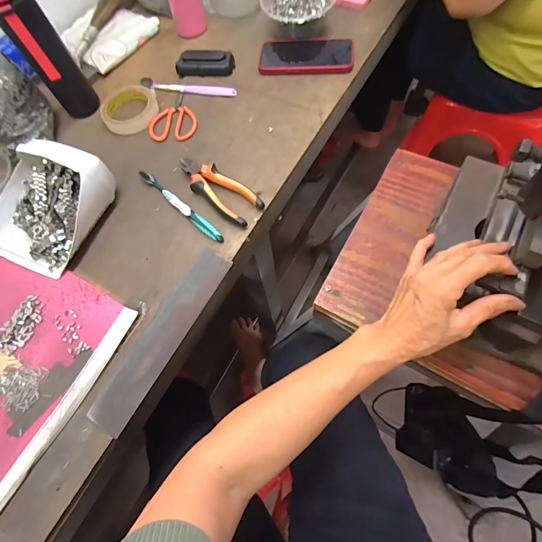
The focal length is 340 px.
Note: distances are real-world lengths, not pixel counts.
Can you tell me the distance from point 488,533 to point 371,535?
679 mm

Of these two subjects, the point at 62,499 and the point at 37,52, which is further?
the point at 37,52

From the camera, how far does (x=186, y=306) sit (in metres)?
0.45

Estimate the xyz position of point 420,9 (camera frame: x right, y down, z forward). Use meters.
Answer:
(0.336, -0.596, 0.756)

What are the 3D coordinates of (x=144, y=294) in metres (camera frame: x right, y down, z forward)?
(-0.172, 0.031, 0.456)

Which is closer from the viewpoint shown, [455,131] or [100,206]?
[100,206]

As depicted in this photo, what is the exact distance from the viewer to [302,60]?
64.4cm

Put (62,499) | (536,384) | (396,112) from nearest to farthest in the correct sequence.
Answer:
1. (62,499)
2. (536,384)
3. (396,112)

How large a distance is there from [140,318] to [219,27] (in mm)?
609

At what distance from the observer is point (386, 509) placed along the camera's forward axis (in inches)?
18.62

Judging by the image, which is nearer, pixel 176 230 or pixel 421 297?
pixel 421 297

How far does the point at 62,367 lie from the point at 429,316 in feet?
1.39

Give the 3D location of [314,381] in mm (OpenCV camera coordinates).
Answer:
(41, 106, 344)

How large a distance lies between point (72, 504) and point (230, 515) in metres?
0.20

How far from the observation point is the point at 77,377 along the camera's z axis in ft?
1.36

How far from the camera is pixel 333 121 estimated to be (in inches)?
22.62

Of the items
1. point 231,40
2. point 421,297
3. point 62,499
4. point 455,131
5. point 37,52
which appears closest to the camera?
point 421,297

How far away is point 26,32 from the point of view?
17.55 inches

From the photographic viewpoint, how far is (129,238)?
49.4 cm

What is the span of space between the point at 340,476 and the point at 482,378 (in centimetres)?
22.8

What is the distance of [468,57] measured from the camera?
777 mm

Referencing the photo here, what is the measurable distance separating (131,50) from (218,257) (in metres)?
0.50

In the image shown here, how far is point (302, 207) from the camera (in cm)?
137.0
